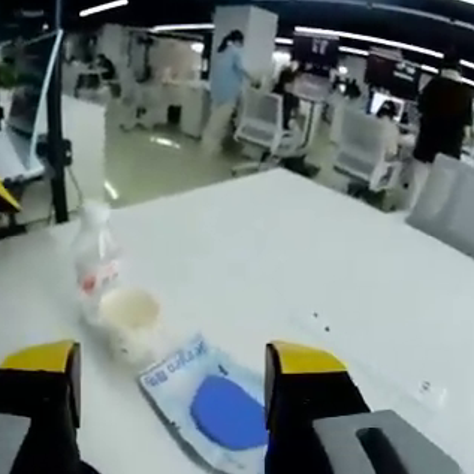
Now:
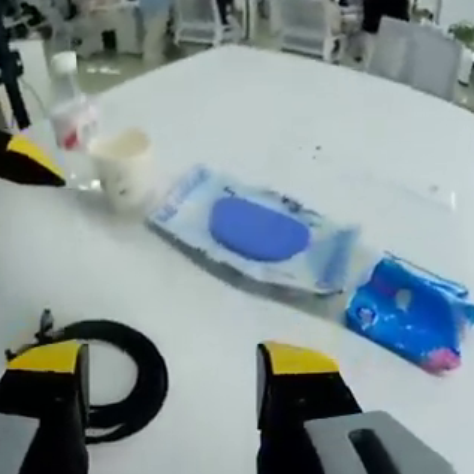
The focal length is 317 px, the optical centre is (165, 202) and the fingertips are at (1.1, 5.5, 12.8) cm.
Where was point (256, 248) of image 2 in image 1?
[222, 435]
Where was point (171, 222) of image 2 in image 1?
[159, 388]
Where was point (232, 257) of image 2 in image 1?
[199, 439]
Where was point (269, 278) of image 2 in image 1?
[221, 467]
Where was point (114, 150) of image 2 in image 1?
[122, 316]
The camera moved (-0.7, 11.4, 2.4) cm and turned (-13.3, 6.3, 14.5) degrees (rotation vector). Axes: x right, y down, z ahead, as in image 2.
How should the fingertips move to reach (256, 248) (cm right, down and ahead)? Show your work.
Match in image 1: (222, 435)
Lens distortion: too large to triangulate
Depth by eye ≈ 28.7 cm
Right of the camera ≈ 8.5 cm
Down from the camera ≈ 4.4 cm
From the fingertips = (right, down, depth) − fingertips = (8.5, 4.4, 28.7) − (1.1, 5.5, 12.8) = (7.4, -1.1, 15.9) cm
Between the fingers? no
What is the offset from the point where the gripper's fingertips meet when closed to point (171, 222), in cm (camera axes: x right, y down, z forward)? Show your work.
Match in image 1: (159, 388)
Lens distortion: too large to triangulate
Depth by eye ≈ 33.5 cm
Right of the camera = (x − centre x) × depth / focal length = (171 − 165) × 33.5 / 317 = 0.6 cm
Down from the camera = (y − centre y) × depth / focal length = (222 − 202) × 33.5 / 317 = 2.1 cm
From the fingertips = (right, down, depth) − fingertips = (0.6, 2.1, 33.5) − (1.1, 5.5, 12.8) = (-0.5, -3.4, 20.7) cm
Between the fingers? no
